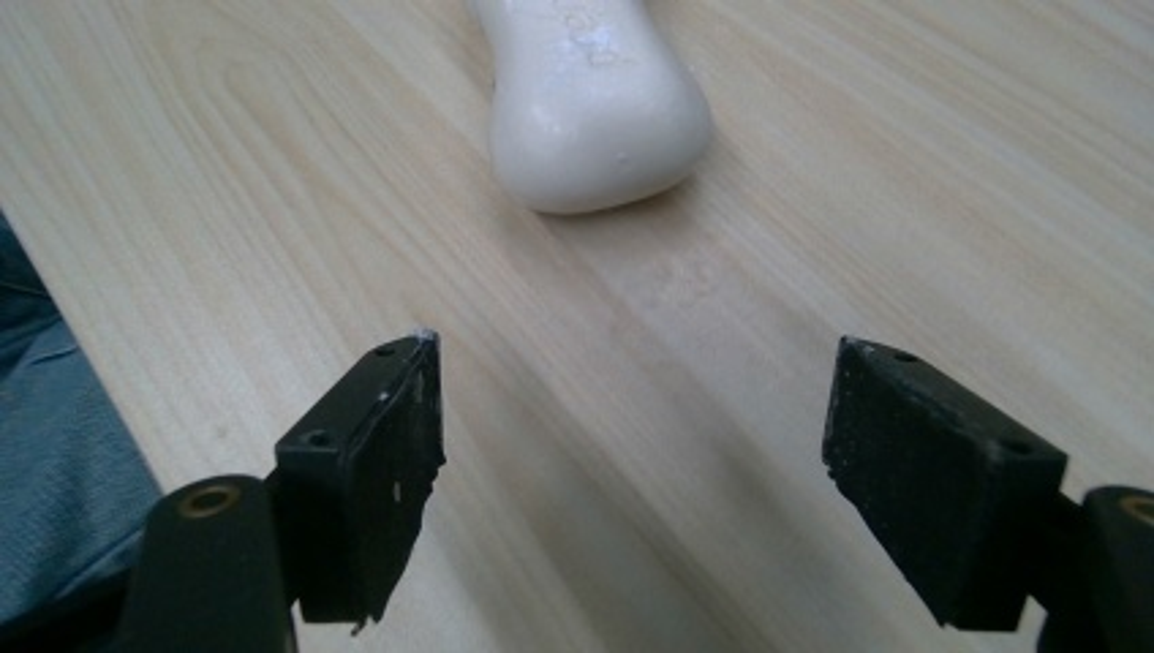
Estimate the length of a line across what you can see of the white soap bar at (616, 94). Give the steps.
True size ≈ 4.6 cm
Opposite edges: (493, 110), (696, 85)
Size in pixels = √((696 − 493)² + (110 − 85)²) = 205 px
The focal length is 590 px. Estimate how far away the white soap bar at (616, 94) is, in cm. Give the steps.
Depth = focal length × true size / size in pixels = 590 × 4.6 / 205 = 13.2 cm
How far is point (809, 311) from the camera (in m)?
0.139
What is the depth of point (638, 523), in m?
0.126
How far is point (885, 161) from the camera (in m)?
0.152
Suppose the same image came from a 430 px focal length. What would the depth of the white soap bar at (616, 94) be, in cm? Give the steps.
Depth = focal length × true size / size in pixels = 430 × 4.6 / 205 = 9.6 cm
